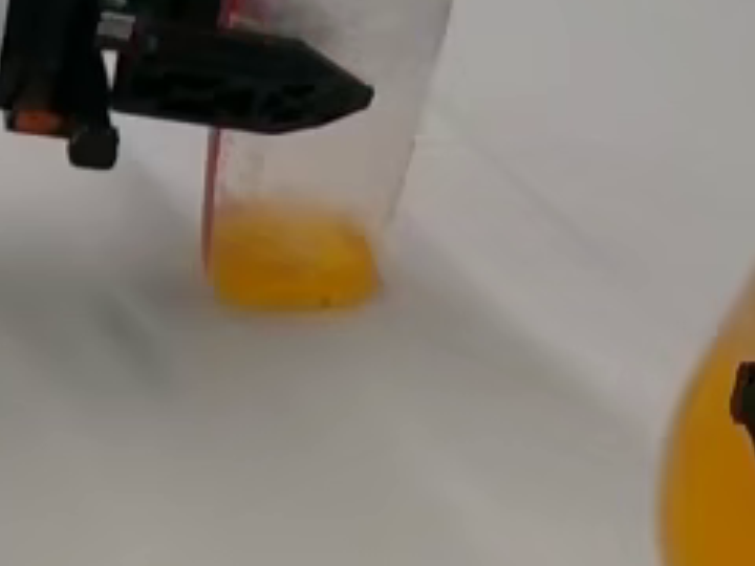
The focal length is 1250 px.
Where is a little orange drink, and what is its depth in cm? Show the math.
Pixel: (294, 259)
Edge pixels: (204, 251), (377, 263)
Size in the image = √((377 − 204)² + (263 − 251)²) = 173 px
Actual size ≈ 5.7 cm
Distance from the camera = focal length × actual size / size in the image = 1250 × 5.7 / 173 = 41.2 cm
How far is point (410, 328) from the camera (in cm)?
38.5
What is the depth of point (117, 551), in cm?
30.1
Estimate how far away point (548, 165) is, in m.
0.482
